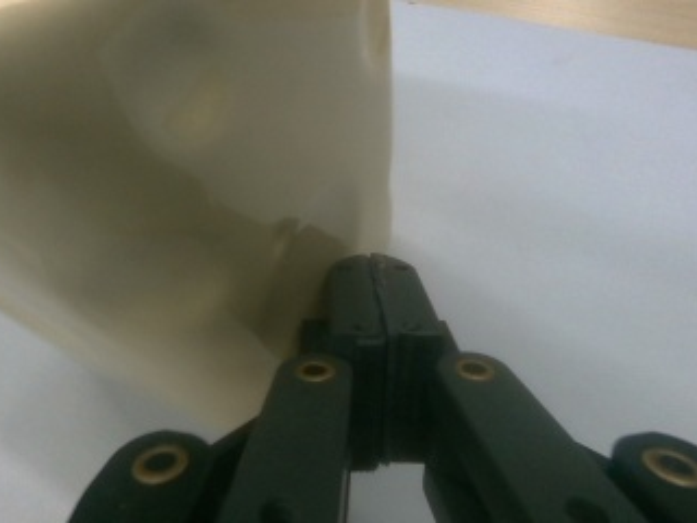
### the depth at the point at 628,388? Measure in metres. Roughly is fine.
0.13 metres

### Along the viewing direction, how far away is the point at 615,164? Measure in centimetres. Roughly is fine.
17 centimetres

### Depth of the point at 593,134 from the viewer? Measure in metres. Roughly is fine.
0.18 metres

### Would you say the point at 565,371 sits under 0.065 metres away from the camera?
No

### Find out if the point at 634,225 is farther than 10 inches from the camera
No

